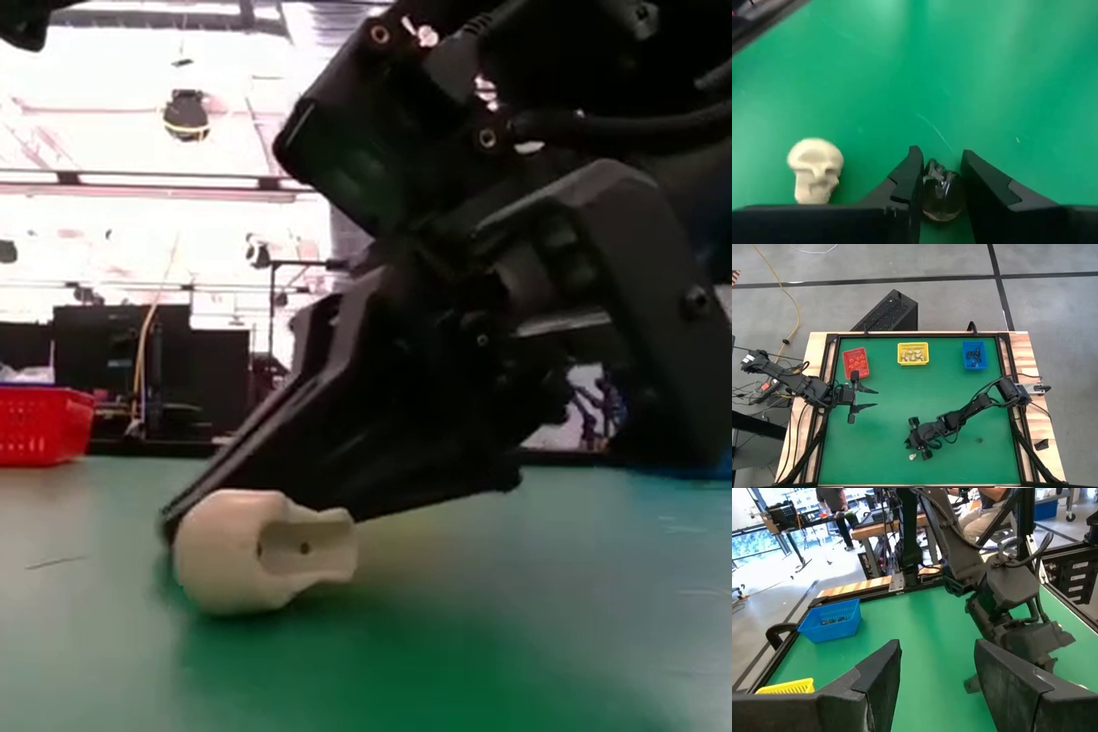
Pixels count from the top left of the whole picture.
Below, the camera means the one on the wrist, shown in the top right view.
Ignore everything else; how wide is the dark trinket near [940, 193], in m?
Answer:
0.016m, roughly.
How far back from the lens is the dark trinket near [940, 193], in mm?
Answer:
About 87mm.
